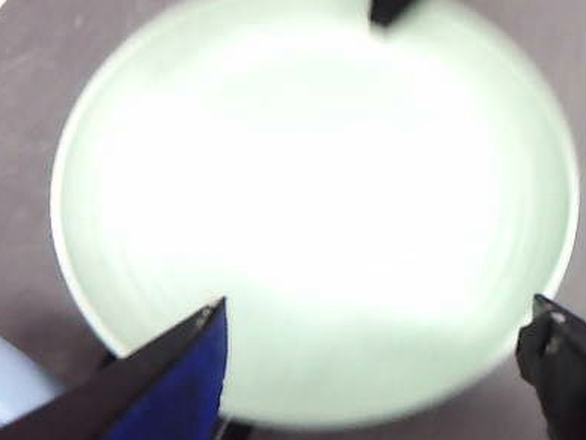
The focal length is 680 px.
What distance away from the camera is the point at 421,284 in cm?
32.9

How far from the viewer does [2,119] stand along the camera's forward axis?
2.199 ft

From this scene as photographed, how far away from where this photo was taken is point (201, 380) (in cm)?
11.6

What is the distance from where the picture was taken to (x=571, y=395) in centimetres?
10.5

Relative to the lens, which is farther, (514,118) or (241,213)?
(514,118)

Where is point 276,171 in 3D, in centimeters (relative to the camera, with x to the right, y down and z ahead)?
(-0.8, -2.3, 31.9)

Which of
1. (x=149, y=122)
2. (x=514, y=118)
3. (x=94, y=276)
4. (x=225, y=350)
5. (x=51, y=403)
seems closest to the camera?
(x=51, y=403)

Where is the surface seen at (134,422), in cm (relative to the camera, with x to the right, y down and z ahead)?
(-2.0, 2.6, 9.5)

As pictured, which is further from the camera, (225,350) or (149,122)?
(149,122)

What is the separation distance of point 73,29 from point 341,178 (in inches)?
18.96

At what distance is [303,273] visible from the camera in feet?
1.08

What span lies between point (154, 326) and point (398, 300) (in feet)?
0.37

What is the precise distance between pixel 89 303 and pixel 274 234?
0.08 meters

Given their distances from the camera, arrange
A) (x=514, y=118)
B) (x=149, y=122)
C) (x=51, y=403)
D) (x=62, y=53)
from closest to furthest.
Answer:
(x=51, y=403) < (x=149, y=122) < (x=514, y=118) < (x=62, y=53)

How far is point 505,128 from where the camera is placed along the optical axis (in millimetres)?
344

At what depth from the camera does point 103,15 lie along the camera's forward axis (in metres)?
0.70

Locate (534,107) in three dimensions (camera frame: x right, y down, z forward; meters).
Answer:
(0.124, -0.058, 0.338)

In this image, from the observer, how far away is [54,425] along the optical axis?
3.54 inches

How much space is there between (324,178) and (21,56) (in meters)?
0.50

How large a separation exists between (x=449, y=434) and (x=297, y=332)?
107 millimetres

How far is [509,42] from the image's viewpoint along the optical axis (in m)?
0.48

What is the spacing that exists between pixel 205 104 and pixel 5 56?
48.4cm
